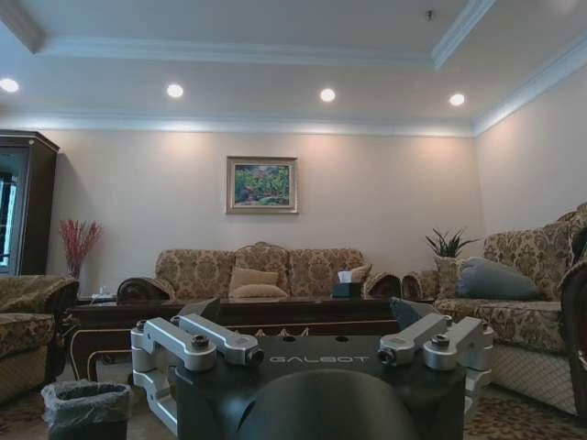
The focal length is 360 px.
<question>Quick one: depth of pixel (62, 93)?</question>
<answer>361 centimeters</answer>
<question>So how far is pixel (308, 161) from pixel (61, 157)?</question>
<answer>270 centimeters</answer>
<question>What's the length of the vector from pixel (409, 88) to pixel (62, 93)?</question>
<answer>353 centimeters</answer>
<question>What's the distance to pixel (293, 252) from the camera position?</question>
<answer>370 centimeters</answer>
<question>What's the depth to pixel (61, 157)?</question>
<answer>386 centimeters</answer>
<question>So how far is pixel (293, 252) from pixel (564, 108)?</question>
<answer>277 centimeters</answer>
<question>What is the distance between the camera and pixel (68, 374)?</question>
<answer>238 centimeters</answer>
